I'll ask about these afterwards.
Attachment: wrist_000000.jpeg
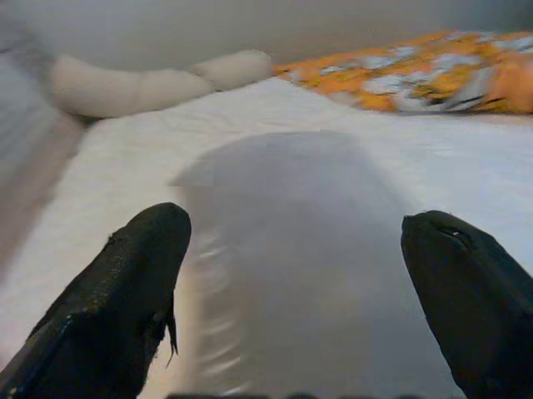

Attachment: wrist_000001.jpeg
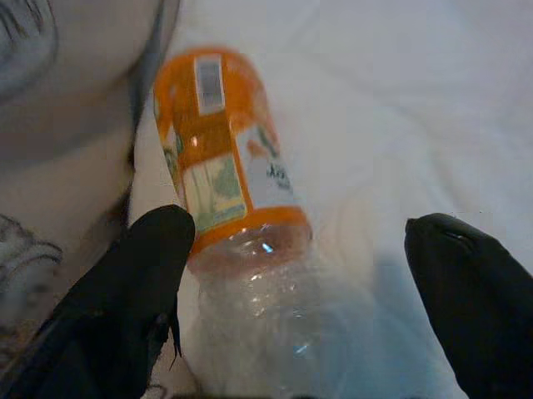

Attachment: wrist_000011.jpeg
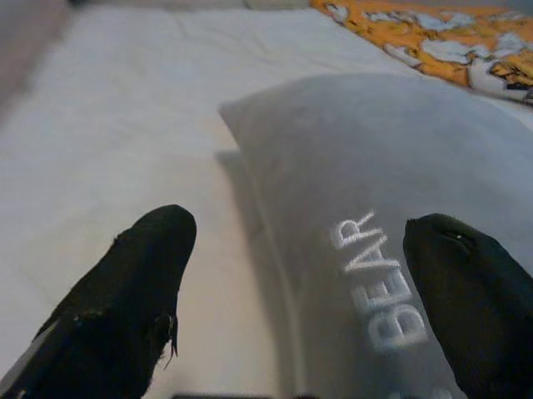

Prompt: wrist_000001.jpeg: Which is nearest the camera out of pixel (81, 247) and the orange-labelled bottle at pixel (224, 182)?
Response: the orange-labelled bottle at pixel (224, 182)

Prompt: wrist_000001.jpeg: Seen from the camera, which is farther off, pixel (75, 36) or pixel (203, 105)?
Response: pixel (75, 36)

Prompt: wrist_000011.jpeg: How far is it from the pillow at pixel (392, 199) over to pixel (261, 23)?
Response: approx. 81.5 cm

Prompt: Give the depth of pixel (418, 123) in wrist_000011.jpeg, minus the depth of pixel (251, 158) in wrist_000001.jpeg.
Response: 8.6 cm

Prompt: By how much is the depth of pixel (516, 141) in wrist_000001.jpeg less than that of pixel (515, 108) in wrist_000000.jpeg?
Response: 49.3 cm

